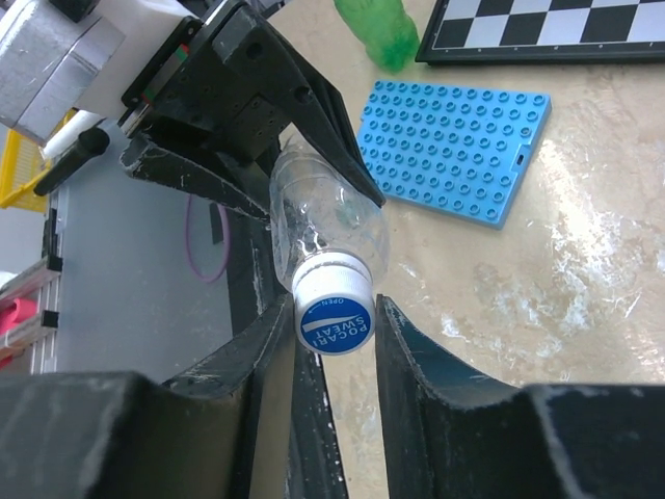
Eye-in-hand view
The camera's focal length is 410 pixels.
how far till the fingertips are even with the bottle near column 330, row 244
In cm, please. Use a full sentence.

The approach-axis offset between the TCP and the bottle near column 330, row 244 is 2.5 cm.

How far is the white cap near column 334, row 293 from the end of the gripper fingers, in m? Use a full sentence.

The straight-line distance between the gripper tips and the white cap near column 334, row 293 is 0.014 m.

